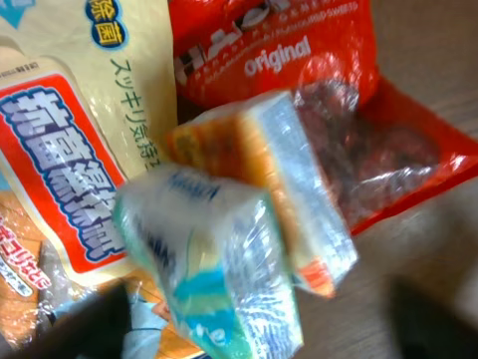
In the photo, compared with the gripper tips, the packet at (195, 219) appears higher.
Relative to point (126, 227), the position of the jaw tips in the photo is lower.
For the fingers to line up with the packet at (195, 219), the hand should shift 1.8 cm to the left.
